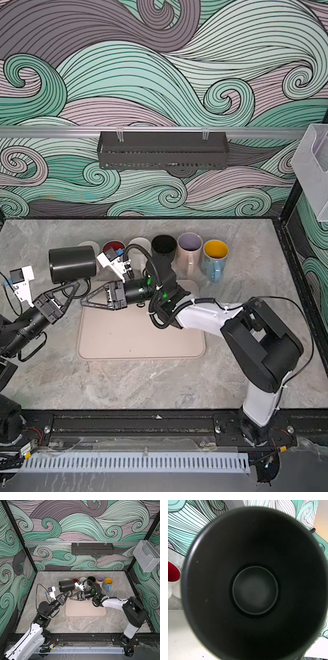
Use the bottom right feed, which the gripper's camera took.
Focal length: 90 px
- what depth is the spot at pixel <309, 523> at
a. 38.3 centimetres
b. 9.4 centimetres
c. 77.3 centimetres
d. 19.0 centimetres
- c.
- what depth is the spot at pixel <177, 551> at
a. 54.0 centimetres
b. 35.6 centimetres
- a.
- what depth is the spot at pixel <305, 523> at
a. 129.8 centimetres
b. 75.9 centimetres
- b.
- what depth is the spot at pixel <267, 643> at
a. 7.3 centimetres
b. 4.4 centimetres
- a.
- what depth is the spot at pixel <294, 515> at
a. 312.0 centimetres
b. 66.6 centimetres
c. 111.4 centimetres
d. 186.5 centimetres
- b.
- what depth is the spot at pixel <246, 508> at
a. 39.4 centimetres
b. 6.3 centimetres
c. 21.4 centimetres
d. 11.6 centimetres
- b.
